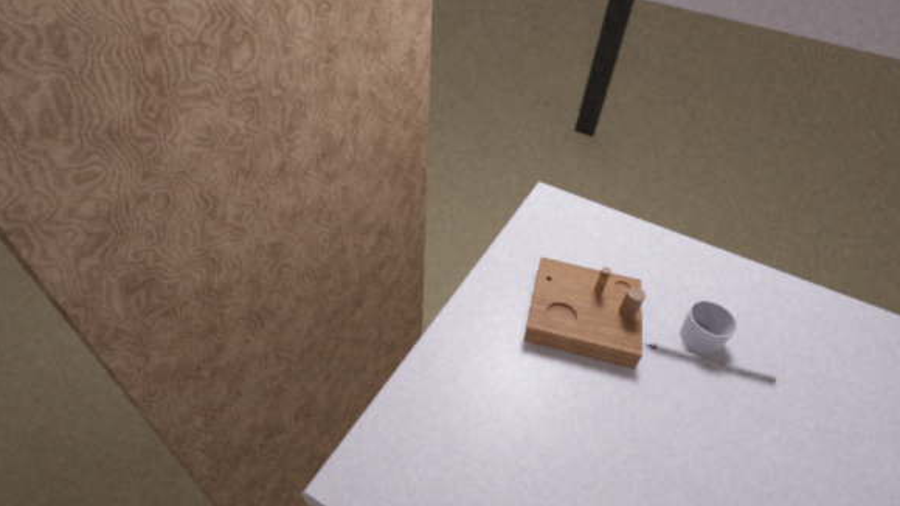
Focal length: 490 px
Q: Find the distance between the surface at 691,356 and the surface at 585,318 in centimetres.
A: 13
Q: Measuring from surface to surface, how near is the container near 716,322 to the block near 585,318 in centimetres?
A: 5
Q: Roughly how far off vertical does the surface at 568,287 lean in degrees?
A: 90
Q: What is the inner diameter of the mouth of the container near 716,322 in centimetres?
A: 5
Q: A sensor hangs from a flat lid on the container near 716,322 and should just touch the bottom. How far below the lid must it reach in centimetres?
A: 3
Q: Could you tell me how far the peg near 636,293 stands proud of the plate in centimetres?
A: 3
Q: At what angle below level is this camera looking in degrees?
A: 44
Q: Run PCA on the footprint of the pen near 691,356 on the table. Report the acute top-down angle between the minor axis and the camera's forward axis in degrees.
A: 17
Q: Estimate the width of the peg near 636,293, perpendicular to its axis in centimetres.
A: 2
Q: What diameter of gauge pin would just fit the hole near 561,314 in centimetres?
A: 4
